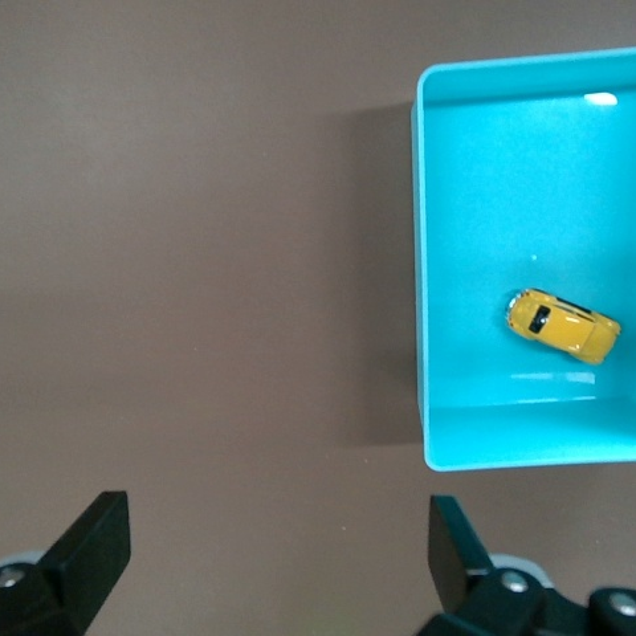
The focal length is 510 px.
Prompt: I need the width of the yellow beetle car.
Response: 1.7 inches

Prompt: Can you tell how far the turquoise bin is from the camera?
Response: 18.4 inches

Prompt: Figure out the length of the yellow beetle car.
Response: 4.0 inches

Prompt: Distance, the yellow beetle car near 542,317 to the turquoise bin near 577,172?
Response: 5.3 inches

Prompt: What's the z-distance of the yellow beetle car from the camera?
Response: 18.7 inches

